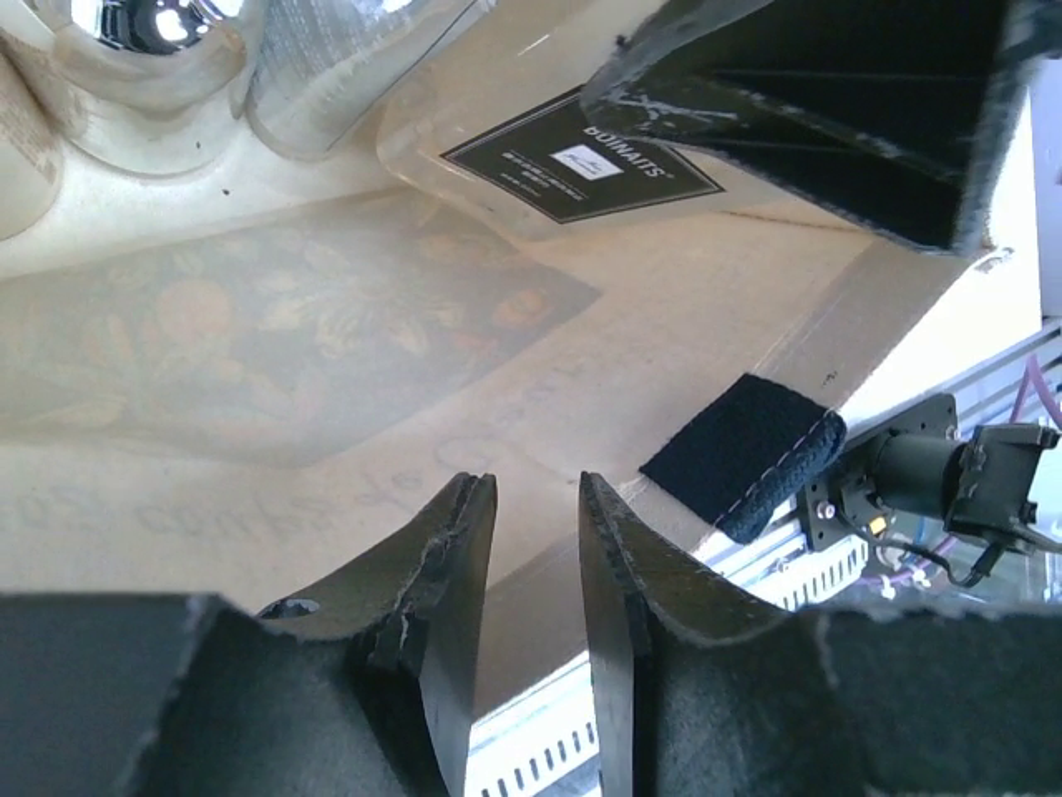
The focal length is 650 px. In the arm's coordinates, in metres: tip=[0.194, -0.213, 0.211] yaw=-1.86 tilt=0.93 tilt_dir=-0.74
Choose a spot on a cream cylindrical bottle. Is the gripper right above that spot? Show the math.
Cream cylindrical bottle: at (30, 158)
Where the gripper would land: (441, 452)
Offset right in the image ≈ -0.109 m
Offset up in the image ≈ 0.093 m
Image right, in the arm's axes = (cos(yaw), sin(yaw)) = (cos(-1.86), sin(-1.86)) = (-0.285, -0.958)
Image up, in the arm's axes = (-sin(yaw), cos(yaw)) = (0.958, -0.285)
Move = offset right × image right + offset up × image up = -0.109 × (-0.285, -0.958) + 0.093 × (0.958, -0.285) = (0.120, 0.078) m
Target = tip + move = (0.194, -0.213) + (0.120, 0.078) = (0.314, -0.135) m
Length of the move = √(0.120² + 0.078²) = 0.143 m
Lined up (within 0.02 m)? 0.143 ≥ 0.02, so no
